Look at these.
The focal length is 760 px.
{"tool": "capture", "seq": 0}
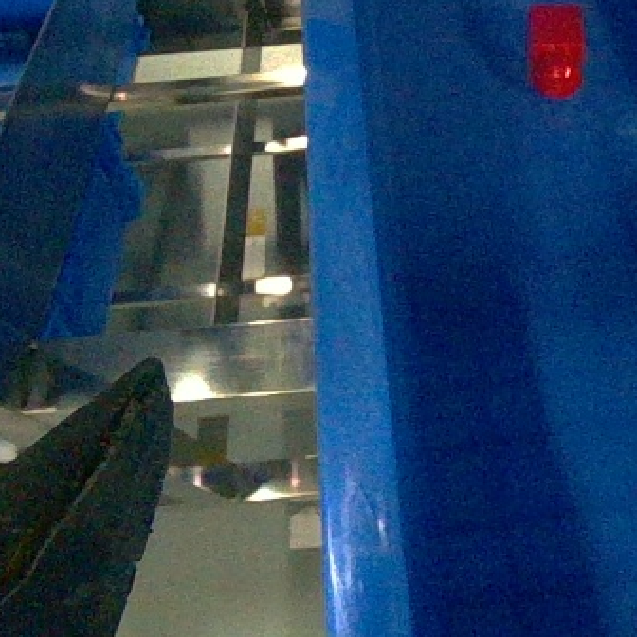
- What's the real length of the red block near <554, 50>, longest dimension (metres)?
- 0.059 meters
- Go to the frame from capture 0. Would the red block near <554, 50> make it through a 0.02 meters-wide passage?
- No
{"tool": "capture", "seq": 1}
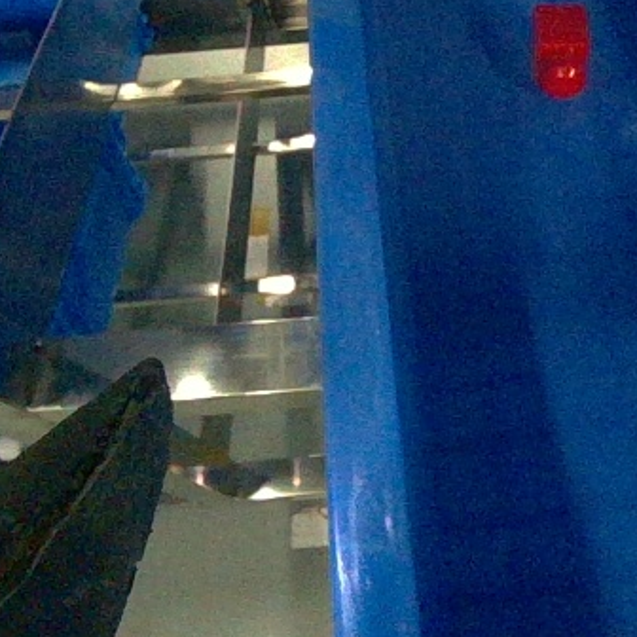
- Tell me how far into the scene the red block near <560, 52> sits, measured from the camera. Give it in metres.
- 0.453 meters
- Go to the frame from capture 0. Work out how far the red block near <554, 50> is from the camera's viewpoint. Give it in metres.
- 0.453 meters
